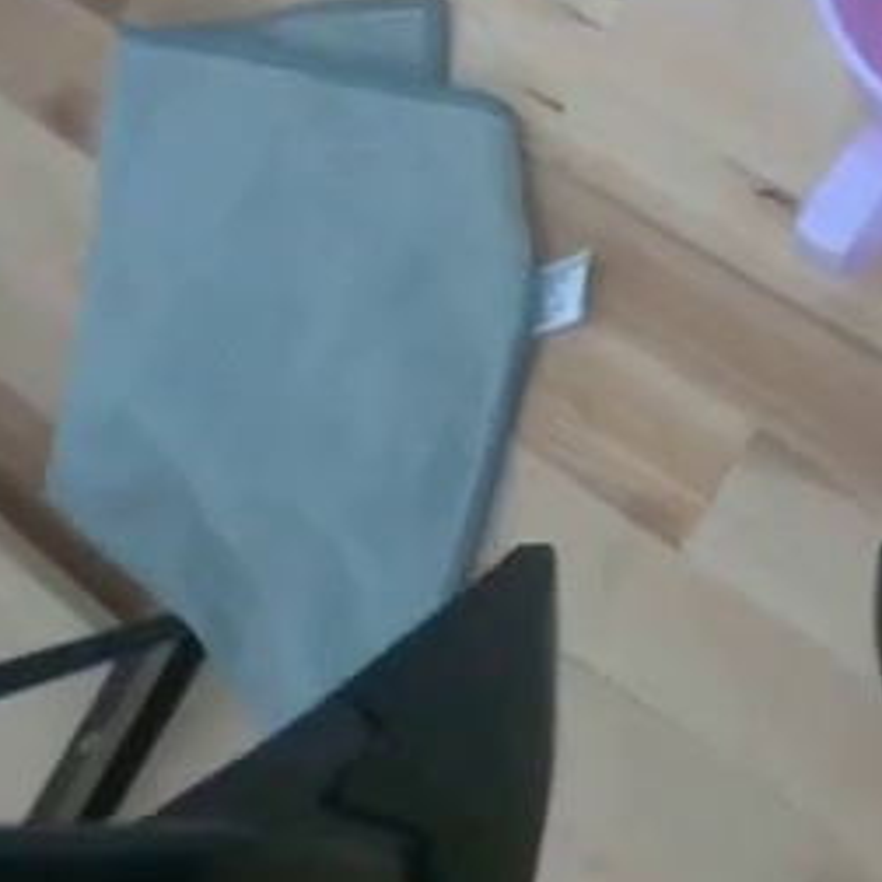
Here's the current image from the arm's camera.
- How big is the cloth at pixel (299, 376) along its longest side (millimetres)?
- About 223 mm, I think.
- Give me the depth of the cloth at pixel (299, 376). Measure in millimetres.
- I'd say 358 mm.
